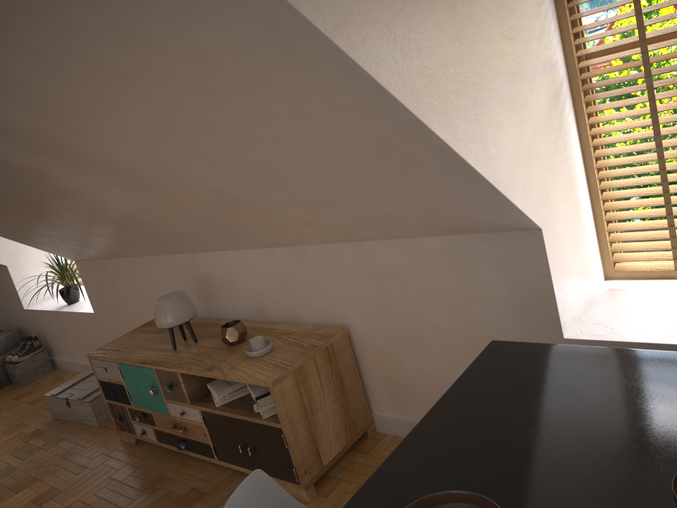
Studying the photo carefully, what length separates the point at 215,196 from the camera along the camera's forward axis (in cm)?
259

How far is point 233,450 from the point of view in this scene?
303 centimetres

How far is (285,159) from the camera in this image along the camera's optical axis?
6.79ft

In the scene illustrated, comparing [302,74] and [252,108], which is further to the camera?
[252,108]

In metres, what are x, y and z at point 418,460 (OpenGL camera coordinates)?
(0.18, -0.53, -1.34)

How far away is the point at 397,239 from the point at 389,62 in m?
1.24

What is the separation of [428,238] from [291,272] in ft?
3.04

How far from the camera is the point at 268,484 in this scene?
1.59m

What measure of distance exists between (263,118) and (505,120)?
86 cm

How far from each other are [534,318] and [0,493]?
134 inches

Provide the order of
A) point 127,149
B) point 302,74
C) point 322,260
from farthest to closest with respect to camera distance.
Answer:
point 322,260
point 127,149
point 302,74

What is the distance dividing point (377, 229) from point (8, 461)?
326 cm

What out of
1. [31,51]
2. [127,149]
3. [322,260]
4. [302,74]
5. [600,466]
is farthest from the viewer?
[322,260]

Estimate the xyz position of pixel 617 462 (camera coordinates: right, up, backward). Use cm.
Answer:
(55, -46, -117)

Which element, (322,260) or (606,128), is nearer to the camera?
(606,128)

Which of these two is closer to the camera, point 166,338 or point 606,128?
point 606,128

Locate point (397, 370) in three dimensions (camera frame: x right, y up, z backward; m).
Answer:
(0.30, -0.71, -2.95)

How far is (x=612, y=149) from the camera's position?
2.54 meters

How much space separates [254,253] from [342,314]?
64 centimetres

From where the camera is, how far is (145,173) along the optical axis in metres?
2.48

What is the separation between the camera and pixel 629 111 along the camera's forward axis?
2.45 m

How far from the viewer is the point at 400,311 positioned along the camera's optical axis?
2812 millimetres

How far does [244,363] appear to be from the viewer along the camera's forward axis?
2923mm
